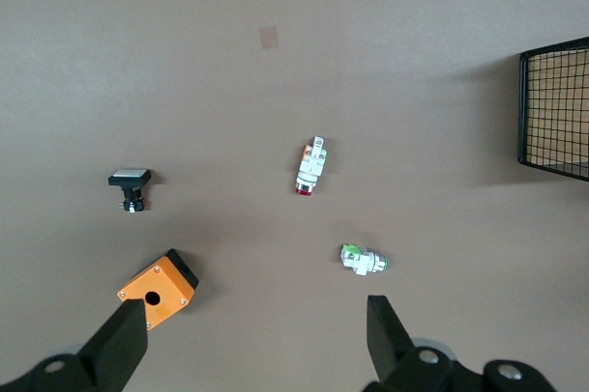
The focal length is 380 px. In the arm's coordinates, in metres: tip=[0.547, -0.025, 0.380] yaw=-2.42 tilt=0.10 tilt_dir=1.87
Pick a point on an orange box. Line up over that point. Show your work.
Orange box: at (166, 285)
Going straight down, the gripper lands at: (286, 159)
Gap right in the image ≈ -0.166 m
Gap up in the image ≈ -0.164 m
Image right, in the arm's axes = (cos(yaw), sin(yaw)) = (cos(-2.42), sin(-2.42)) = (-0.751, -0.661)
Image up, in the arm's axes = (-sin(yaw), cos(yaw)) = (0.661, -0.751)
Move = gap right × image right + gap up × image up = -0.166 × (-0.751, -0.661) + (-0.164) × (0.661, -0.751) = (0.016, 0.233) m
New position = tip + move = (0.547, -0.025) + (0.016, 0.233) = (0.563, 0.208) m
Length of the move = √(0.016² + 0.233²) = 0.234 m
Already lined up (within 0.02 m)? 0.234 ≥ 0.02, so no
